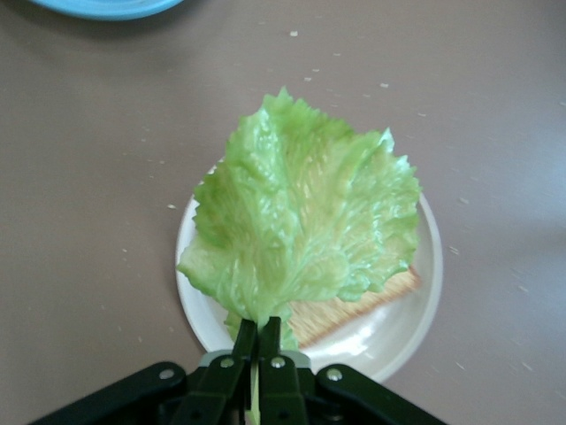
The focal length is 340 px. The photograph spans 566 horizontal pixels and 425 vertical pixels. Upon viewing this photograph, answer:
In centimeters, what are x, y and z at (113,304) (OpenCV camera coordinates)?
(-12.3, 6.5, 24.3)

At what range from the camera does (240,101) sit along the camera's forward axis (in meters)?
0.28

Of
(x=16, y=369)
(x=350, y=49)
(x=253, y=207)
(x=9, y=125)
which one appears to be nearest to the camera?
(x=253, y=207)

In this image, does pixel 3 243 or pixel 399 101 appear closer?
pixel 3 243

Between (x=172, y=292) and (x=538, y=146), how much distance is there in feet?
1.20

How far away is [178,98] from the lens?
0.27 metres

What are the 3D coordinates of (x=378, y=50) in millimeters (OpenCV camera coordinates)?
(86, -152, 316)

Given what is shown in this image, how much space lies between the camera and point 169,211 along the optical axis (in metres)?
0.26

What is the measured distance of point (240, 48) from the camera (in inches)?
11.43

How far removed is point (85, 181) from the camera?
25.1cm

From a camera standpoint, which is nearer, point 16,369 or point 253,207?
point 253,207

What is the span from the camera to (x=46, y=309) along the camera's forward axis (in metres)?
0.23

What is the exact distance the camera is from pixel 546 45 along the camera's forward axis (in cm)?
35.5

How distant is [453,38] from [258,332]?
34.2 cm

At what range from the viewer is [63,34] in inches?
10.40

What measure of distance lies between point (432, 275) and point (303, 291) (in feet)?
0.54

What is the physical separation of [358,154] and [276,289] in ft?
0.21

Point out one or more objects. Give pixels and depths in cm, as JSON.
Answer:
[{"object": "plate", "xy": [415, 310], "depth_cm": 26.5}, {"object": "toast", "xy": [355, 310], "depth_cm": 25.2}, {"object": "leaf", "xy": [305, 225], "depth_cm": 13.9}]
